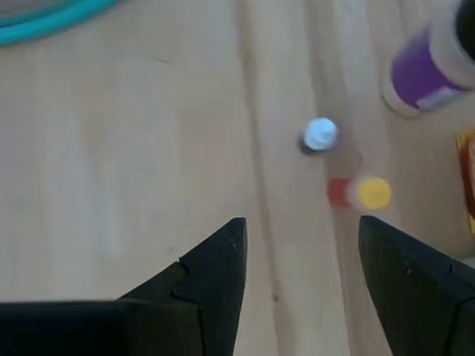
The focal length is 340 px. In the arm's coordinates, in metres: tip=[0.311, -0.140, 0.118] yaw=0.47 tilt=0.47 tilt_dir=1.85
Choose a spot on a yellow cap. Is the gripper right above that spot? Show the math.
Yellow cap: at (361, 193)
Where the gripper would land: (268, 218)
Error right in the image ≈ 0.041 m
Error up in the image ≈ 0.014 m
Image right, in the arm's axes = (cos(yaw), sin(yaw)) = (cos(0.47), sin(0.47)) = (0.892, 0.453)
Image up, in the arm's axes = (-sin(yaw), cos(yaw)) = (-0.453, 0.892)
Move = error right × image right + error up × image up = 0.041 × (0.892, 0.453) + 0.014 × (-0.453, 0.892) = (0.030, 0.031) m
Goal = tip + move = (0.311, -0.140) + (0.030, 0.031) = (0.341, -0.109) m
Distance to move = √(0.030² + 0.031²) = 0.043 m
Lined up (within 0.02 m)? 0.043 ≥ 0.02, so no
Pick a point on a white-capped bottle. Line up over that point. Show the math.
White-capped bottle: at (320, 137)
Where the gripper would land: (268, 218)
Error right in the image ≈ 0.026 m
Error up in the image ≈ 0.046 m
Image right, in the arm's axes = (cos(yaw), sin(yaw)) = (cos(0.47), sin(0.47)) = (0.892, 0.453)
Image up, in the arm's axes = (-sin(yaw), cos(yaw)) = (-0.453, 0.892)
Move = error right × image right + error up × image up = 0.026 × (0.892, 0.453) + 0.046 × (-0.453, 0.892) = (0.002, 0.053) m
Goal = tip + move = (0.311, -0.140) + (0.002, 0.053) = (0.313, -0.087) m
Distance to move = √(0.002² + 0.053²) = 0.053 m
Lined up before the move (within 0.02 m)? 0.053 ≥ 0.02, so no
